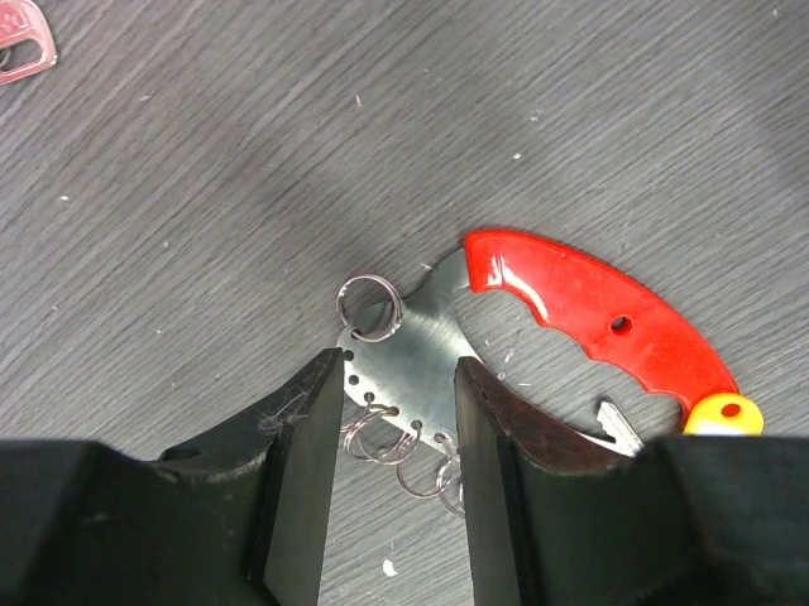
> Sweeping a vertical line from the image's left edge toward its right, would it reach the curved red plastic grip before the red-tagged key seen at 23,24?
(A) no (B) yes
A
> With the picture turned half a revolution, where would the gripper lie relative to the yellow tag seen at 723,413, left or right?
(A) right (B) left
A
> If the red-tagged key seen at 23,24 and the yellow tag seen at 723,413 swapped places, which way would the yellow tag seen at 723,413 have to move across the image, left or right?
(A) left (B) right
A
> Would turning the camera to the right make the curved red plastic grip drift toward the edge of the frame?
(A) yes (B) no
B
